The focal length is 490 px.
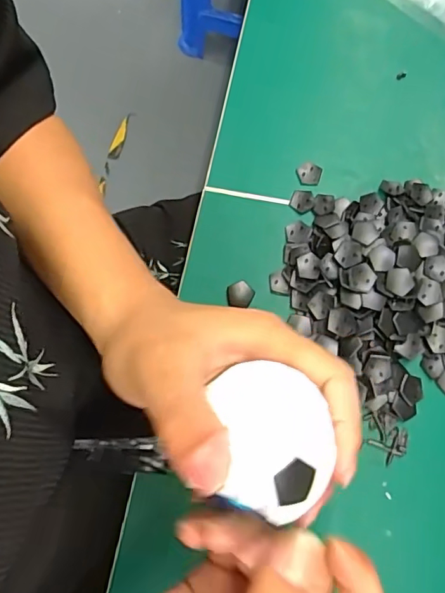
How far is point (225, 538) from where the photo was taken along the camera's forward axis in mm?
214

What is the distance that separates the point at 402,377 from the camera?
0.33 m

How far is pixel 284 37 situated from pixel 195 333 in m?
0.30

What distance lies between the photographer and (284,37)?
40.0 centimetres

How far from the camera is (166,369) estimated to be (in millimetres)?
202

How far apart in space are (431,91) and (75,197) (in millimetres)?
294

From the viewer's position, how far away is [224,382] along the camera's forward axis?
8.40 inches

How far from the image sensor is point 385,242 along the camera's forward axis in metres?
0.33

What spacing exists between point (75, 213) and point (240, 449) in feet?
0.57

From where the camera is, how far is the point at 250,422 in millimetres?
201

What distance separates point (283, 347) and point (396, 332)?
0.14 metres

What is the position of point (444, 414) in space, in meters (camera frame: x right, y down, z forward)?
(0.150, 0.078, 0.326)

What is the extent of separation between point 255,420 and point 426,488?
0.18 m

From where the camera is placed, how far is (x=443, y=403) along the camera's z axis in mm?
327

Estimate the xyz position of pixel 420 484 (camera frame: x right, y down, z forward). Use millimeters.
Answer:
(129, 119, 320)

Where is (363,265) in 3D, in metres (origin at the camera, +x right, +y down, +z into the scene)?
(0.095, -0.021, 0.322)

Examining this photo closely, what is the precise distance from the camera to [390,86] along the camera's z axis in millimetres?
380

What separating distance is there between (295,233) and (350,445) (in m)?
0.18
